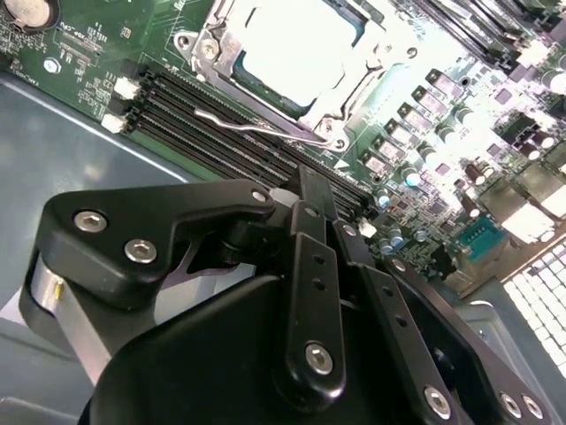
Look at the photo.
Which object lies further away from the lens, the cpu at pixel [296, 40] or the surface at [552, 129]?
the surface at [552, 129]

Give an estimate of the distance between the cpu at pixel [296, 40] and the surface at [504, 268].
~17.0 cm

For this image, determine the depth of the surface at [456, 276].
~21.2 cm

